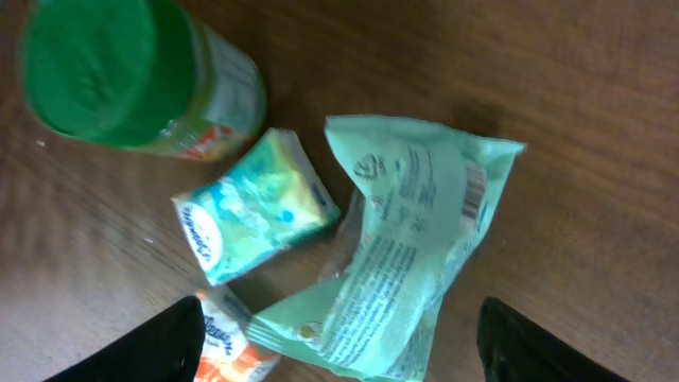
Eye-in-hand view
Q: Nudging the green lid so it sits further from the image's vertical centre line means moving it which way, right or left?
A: left
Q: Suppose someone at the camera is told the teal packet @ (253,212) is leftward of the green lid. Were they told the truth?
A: no
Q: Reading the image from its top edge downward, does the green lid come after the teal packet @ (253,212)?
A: no
